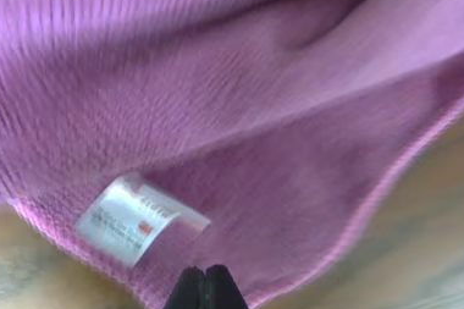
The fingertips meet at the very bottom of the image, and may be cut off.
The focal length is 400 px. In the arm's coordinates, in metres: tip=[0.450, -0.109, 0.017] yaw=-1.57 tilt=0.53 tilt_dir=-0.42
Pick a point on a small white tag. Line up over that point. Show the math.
Small white tag: at (133, 211)
Where the gripper would land: (179, 270)
Offset right in the image ≈ -0.014 m
Offset up in the image ≈ 0.018 m
Image right, in the arm's axes = (cos(yaw), sin(yaw)) = (cos(-1.57), sin(-1.57)) = (0.001, -1.000)
Image up, in the arm's axes = (-sin(yaw), cos(yaw)) = (1.000, 0.001)
Move = offset right × image right + offset up × image up = -0.014 × (0.001, -1.000) + 0.018 × (1.000, 0.001) = (0.018, 0.014) m
Target = tip + move = (0.450, -0.109) + (0.018, 0.014) = (0.468, -0.095) m
Distance to move = √(0.018² + 0.014²) = 0.023 m
Lined up to begin with (within 0.02 m)? 0.023 ≥ 0.02, so no
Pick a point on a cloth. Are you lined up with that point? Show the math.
Cloth: at (249, 66)
Where the gripper would land: (179, 270)
Offset right in the image ≈ 0.016 m
Offset up in the image ≈ 0.059 m
Image right, in the arm's axes = (cos(yaw), sin(yaw)) = (cos(-1.57), sin(-1.57)) = (0.001, -1.000)
Image up, in the arm's axes = (-sin(yaw), cos(yaw)) = (1.000, 0.001)
Move = offset right × image right + offset up × image up = 0.016 × (0.001, -1.000) + 0.059 × (1.000, 0.001) = (0.059, -0.016) m
Target = tip + move = (0.450, -0.109) + (0.059, -0.016) = (0.509, -0.125) m
Distance to move = √(0.059² + (-0.016)²) = 0.061 m
Lined up (within 0.02 m)? 0.061 ≥ 0.02, so no
